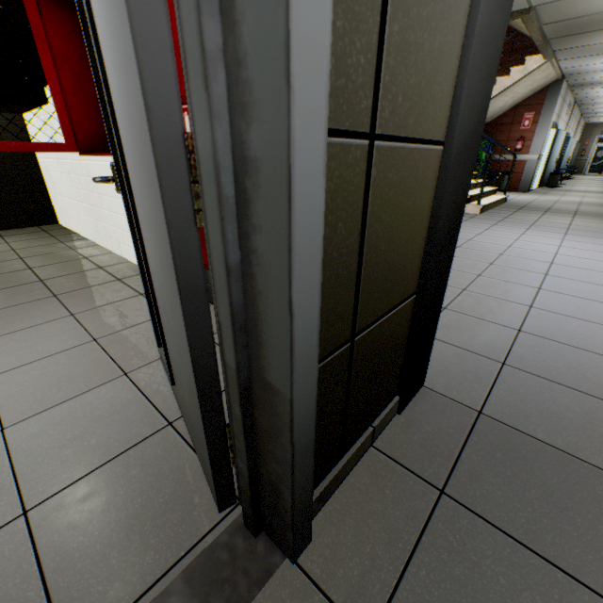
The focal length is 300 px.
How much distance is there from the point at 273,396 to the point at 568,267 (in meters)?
4.04

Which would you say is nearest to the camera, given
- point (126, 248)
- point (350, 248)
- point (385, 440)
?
point (350, 248)

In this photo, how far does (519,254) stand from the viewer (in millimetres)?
3713

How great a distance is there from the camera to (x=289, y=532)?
32.3 inches

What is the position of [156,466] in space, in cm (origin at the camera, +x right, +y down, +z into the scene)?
(-55, 63, 115)

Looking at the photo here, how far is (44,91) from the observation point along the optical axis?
3.46 metres

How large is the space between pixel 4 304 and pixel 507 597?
338cm

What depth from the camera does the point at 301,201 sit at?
45 cm

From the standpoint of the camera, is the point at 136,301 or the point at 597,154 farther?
the point at 597,154

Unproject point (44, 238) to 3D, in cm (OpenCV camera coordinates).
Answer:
(-361, -88, 423)

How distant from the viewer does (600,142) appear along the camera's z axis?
68.8 feet

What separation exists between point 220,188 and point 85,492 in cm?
120

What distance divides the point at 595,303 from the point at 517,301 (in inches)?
24.3

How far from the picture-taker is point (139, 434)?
128cm

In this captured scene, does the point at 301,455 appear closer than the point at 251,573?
Yes

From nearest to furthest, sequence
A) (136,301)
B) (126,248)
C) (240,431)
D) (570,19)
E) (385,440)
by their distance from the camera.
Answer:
1. (240,431)
2. (385,440)
3. (136,301)
4. (126,248)
5. (570,19)

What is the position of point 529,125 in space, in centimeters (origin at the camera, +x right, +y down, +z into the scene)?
(741, -570, 977)

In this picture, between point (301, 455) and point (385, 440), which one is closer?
point (301, 455)

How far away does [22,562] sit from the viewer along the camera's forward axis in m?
0.88

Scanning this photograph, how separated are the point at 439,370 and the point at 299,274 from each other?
1474 mm

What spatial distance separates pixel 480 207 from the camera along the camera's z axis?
20.6ft

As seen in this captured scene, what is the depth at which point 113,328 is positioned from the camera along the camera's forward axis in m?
2.06

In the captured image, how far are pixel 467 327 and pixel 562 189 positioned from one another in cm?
1364
